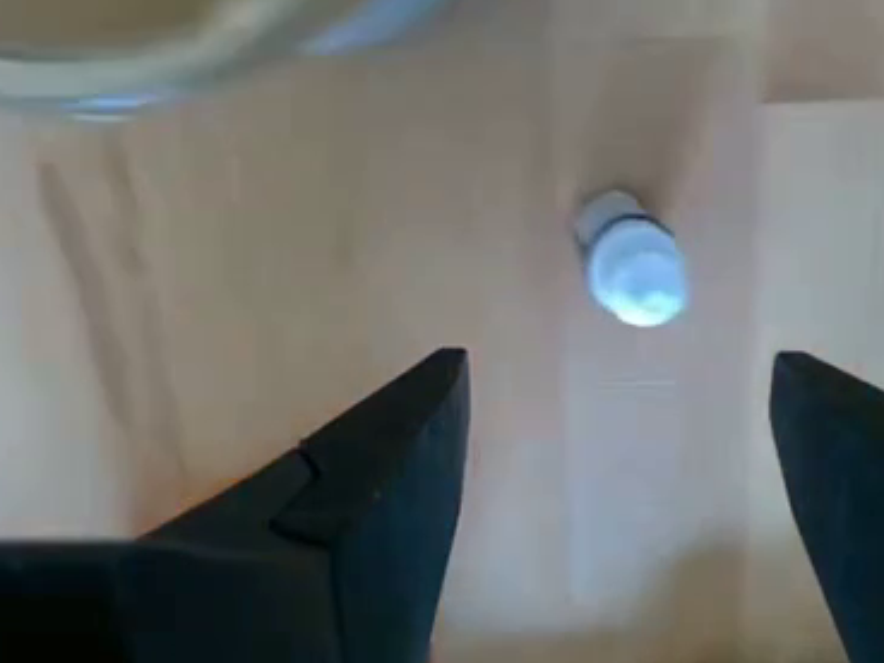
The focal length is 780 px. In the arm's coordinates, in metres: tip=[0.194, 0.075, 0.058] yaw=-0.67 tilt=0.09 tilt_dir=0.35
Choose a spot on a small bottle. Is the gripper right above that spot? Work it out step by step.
Small bottle: at (632, 255)
Where the gripper would land: (604, 297)
Error right in the image: about 0.005 m
Error up in the image: about 0.008 m
Image right, in the arm's axes = (cos(yaw), sin(yaw)) = (cos(-0.67), sin(-0.67)) = (0.784, -0.621)
Image up, in the arm's axes = (-sin(yaw), cos(yaw)) = (0.621, 0.784)
Move = error right * image right + error up * image up = 0.005 * (0.784, -0.621) + 0.008 * (0.621, 0.784) = (0.009, 0.003) m
New position = tip + move = (0.194, 0.075) + (0.009, 0.003) = (0.203, 0.078) m
Length of the move = sqrt(0.009^2 + 0.003^2) = 0.009 m
Lined up (within 0.02 m)? 0.009 < 0.02, so yes
